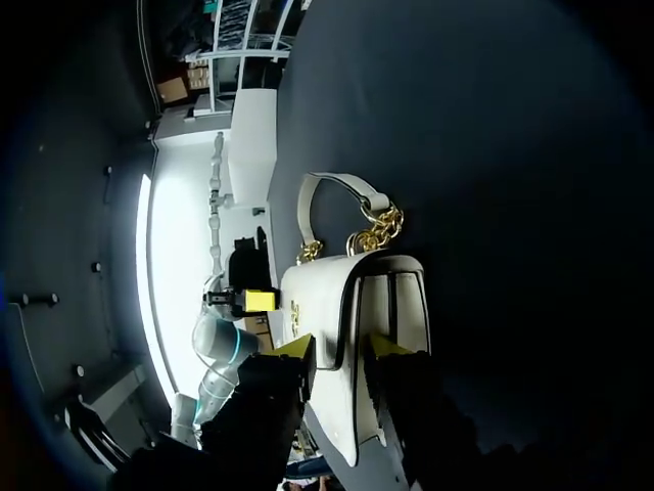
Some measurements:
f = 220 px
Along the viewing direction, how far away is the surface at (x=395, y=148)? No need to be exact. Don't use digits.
Twelve centimetres

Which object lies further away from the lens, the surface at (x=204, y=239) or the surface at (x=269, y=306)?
The surface at (x=204, y=239)

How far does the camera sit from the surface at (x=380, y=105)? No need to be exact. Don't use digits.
Twelve centimetres

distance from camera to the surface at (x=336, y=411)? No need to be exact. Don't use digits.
Ten centimetres

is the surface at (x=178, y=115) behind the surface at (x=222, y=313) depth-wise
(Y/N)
Y

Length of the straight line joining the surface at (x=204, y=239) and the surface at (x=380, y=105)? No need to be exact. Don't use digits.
Three hundred two centimetres

